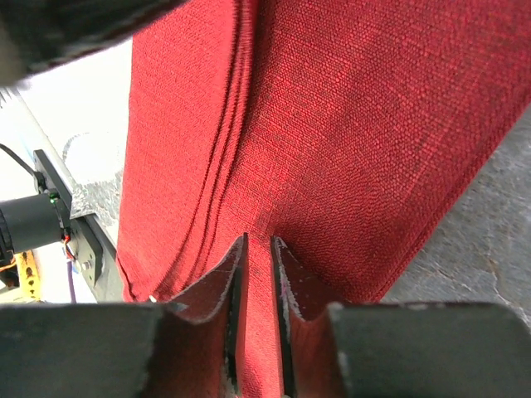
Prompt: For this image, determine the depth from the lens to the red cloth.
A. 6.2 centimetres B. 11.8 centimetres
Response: B

